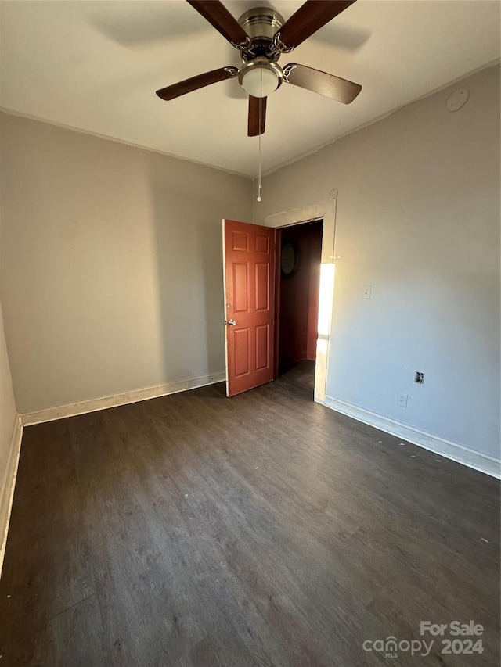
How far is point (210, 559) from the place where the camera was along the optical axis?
1.35 meters

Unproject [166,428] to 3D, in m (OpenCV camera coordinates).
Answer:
(-0.81, 0.91, 2.55)

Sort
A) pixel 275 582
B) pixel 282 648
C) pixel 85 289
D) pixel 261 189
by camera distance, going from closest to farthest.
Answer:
pixel 282 648, pixel 275 582, pixel 85 289, pixel 261 189

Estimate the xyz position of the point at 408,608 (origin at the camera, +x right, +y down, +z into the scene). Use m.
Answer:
(0.68, 1.18, 1.14)

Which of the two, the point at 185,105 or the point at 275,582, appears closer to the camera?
the point at 275,582

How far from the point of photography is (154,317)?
3.14 m

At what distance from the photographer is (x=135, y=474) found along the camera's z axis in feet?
6.38

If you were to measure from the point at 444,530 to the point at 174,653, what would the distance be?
4.82 ft

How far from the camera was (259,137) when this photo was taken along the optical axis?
2.54 meters

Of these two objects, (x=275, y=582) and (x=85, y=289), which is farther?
(x=85, y=289)

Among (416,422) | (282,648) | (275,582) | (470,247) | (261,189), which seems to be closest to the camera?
(282,648)

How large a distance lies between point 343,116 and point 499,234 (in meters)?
1.54

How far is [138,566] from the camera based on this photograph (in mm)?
1312

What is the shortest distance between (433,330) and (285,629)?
6.75ft

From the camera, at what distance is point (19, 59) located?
5.43 ft

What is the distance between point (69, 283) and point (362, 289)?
9.34 feet

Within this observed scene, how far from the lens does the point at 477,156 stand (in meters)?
1.80

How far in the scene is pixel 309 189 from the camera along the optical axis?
2902mm

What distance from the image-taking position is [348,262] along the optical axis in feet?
8.62

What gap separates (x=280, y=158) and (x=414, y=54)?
160 cm

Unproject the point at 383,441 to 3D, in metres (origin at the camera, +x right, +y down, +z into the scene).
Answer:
(1.17, 0.94, 2.32)

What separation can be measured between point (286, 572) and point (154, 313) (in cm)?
266

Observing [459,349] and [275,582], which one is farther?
[459,349]
